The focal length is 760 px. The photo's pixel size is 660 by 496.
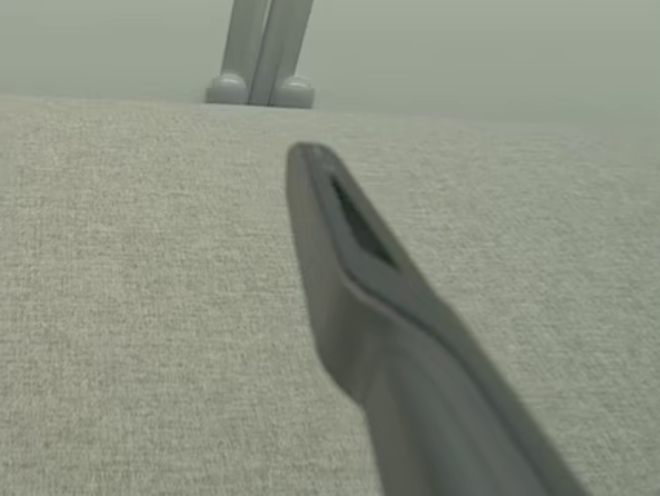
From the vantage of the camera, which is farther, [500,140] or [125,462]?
[500,140]

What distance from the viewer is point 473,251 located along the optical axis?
351mm

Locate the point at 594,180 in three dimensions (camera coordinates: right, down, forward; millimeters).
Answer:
(133, -37, 439)

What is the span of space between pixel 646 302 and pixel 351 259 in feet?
0.961

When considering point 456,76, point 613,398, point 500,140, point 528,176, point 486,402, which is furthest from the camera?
point 456,76

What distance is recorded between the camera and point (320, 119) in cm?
44.0

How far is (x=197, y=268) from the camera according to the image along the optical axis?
11.55 inches

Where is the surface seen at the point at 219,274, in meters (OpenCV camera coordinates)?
(-0.042, 0.011, 0.296)

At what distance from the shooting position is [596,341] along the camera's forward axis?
0.324 m

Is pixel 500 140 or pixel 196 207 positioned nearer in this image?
pixel 196 207

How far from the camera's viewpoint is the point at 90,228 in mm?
295

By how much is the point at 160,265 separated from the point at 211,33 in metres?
0.453

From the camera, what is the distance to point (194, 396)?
0.814ft

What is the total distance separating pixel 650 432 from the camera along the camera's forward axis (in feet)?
0.970

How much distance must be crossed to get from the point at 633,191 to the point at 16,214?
0.312 metres

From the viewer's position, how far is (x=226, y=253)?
305mm

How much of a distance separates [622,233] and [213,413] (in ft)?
0.760

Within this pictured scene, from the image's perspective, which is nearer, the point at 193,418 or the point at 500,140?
the point at 193,418

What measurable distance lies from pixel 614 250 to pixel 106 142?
0.768 ft

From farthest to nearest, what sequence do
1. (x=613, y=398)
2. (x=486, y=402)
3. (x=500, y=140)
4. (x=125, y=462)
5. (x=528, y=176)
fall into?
(x=500, y=140) → (x=528, y=176) → (x=613, y=398) → (x=125, y=462) → (x=486, y=402)

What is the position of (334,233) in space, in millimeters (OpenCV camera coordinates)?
(0, -2, 91)

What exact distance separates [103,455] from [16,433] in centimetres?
2.7

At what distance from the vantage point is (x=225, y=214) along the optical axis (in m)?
0.326
